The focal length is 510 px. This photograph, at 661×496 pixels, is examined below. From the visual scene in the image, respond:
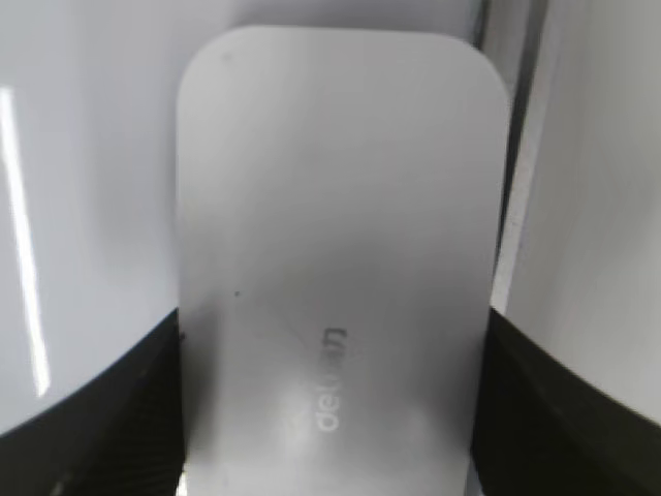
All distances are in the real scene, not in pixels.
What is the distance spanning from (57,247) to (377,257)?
0.09 meters

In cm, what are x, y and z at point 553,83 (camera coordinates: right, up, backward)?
(5.4, 3.6, -12.6)

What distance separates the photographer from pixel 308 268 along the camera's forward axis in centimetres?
10.0

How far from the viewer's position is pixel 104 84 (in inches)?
5.01

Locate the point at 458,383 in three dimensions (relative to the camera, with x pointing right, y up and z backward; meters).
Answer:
(0.025, -0.031, -0.104)

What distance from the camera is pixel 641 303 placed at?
143 mm

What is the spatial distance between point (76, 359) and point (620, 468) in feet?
0.47

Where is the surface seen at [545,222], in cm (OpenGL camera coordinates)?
(5.8, 0.2, -13.8)

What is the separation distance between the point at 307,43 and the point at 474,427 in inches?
3.26

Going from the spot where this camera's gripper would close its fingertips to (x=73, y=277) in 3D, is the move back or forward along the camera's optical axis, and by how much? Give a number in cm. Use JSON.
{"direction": "forward", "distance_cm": 2.2}

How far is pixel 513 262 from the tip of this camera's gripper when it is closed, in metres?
0.05

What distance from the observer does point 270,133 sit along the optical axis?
0.10 m

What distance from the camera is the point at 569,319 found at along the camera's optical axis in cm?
14.6

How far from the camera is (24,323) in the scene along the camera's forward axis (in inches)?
5.84

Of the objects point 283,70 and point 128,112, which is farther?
point 128,112

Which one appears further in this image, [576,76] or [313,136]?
[576,76]

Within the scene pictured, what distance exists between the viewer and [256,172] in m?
0.10

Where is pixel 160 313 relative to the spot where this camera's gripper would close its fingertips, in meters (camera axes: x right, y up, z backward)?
(-0.048, 0.001, -0.024)

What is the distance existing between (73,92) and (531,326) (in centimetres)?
13.8

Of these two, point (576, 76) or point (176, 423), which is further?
point (576, 76)

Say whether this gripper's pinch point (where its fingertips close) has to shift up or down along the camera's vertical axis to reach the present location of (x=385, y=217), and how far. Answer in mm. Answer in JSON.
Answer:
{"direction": "up", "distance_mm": 28}

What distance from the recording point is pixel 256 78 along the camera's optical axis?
0.09 metres

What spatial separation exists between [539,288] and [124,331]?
0.391 feet

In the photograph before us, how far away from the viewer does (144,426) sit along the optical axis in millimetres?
80
